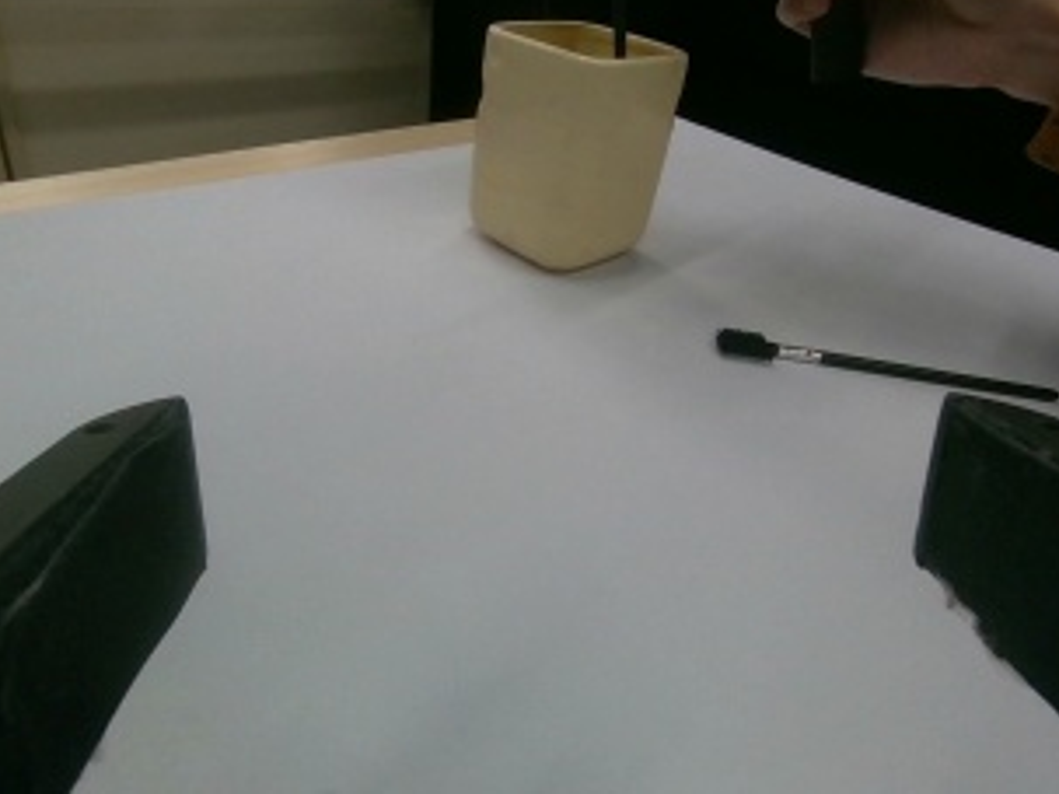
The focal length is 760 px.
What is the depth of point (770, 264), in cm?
44.9
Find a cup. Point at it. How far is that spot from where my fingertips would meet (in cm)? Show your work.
Where the fingertips would meet: pixel (547, 425), depth ~ 11.4 cm
Cup: pixel (578, 110), depth ~ 35.2 cm
Forward = object depth - fingertip depth = 35.2 - 11.4 = 23.8 cm
Right of the fingertips ~ 3.5 cm
Down from the fingertips ~ -13.0 cm
Total distance = sqrt(forward**2 + right**2 + down**2) = sqrt(23.8**2 + 3.5**2 + (-13.0)**2) = 27.3 cm
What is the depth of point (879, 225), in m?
0.53
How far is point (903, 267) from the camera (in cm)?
47.0
